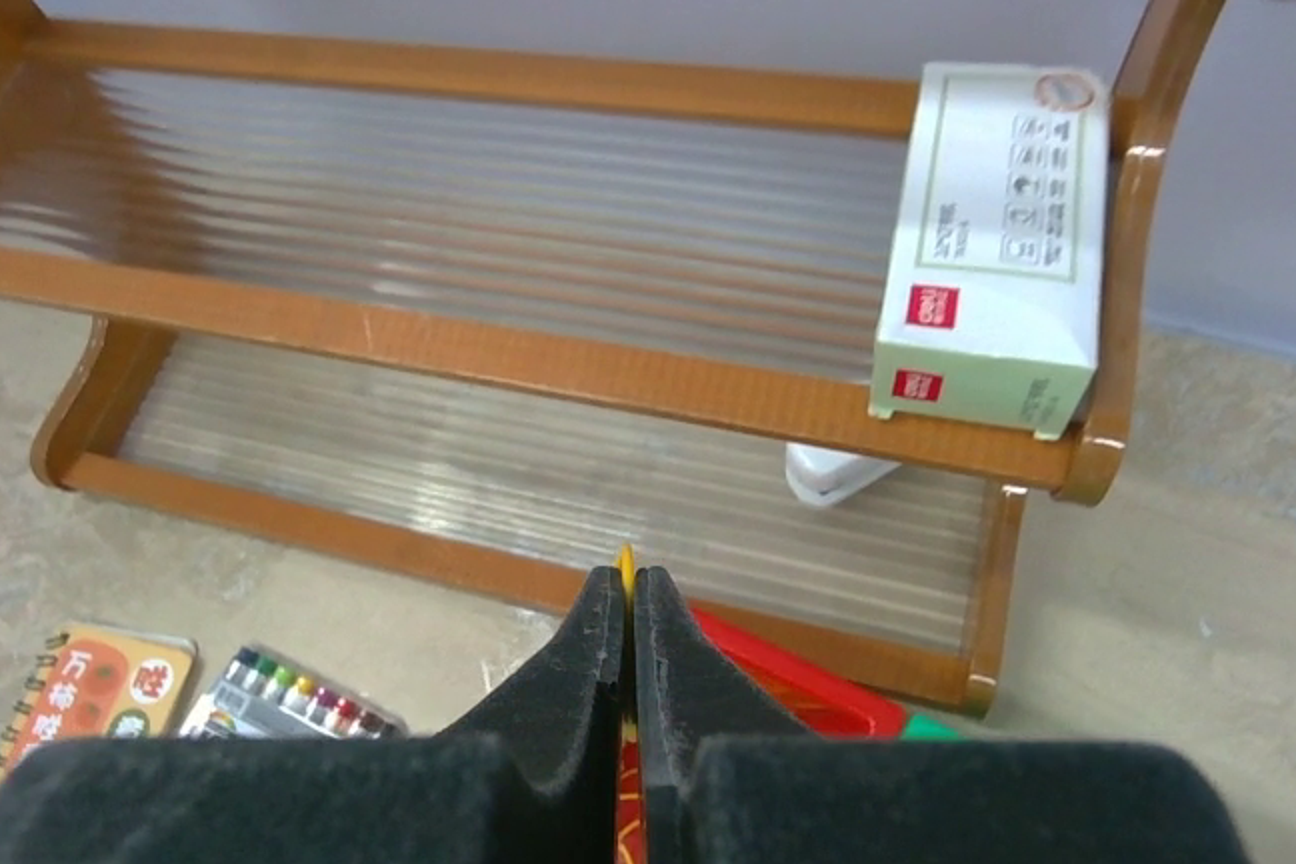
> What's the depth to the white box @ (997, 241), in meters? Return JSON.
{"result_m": 0.236}
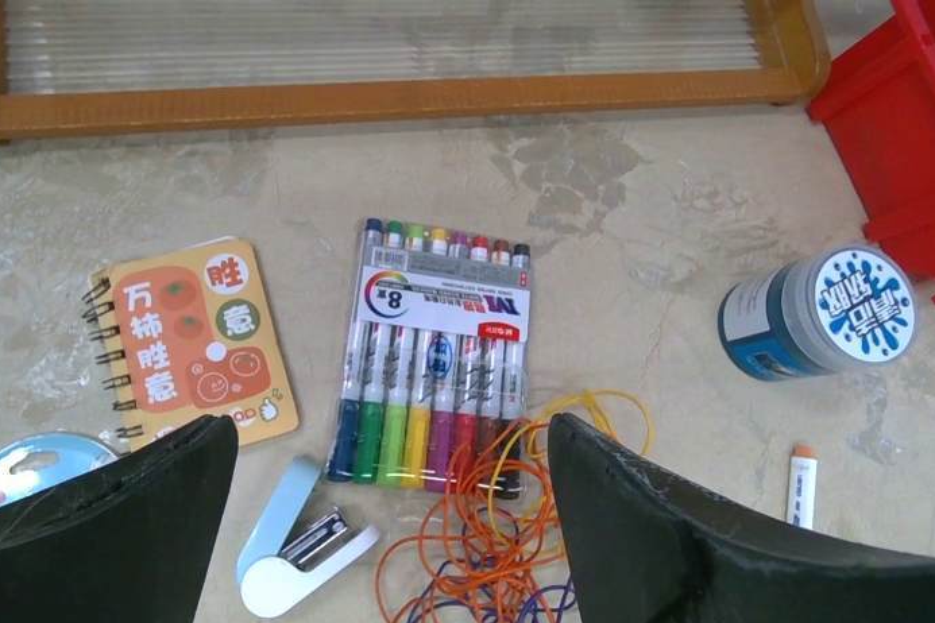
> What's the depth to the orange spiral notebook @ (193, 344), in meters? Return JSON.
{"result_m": 0.288}
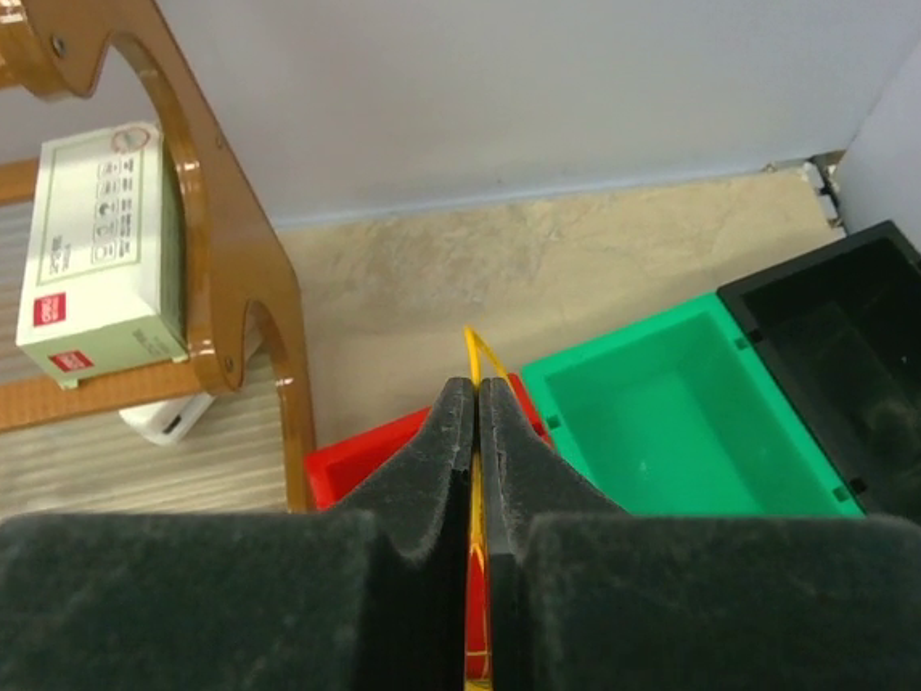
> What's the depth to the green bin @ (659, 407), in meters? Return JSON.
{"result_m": 0.439}
